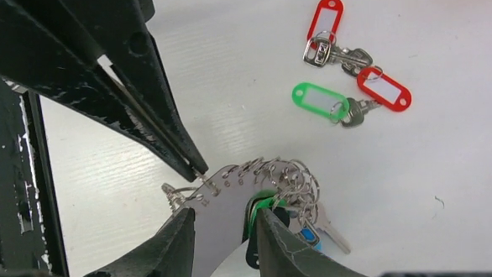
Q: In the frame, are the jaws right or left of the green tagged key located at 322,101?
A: left
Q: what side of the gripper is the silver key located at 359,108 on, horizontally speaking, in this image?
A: right
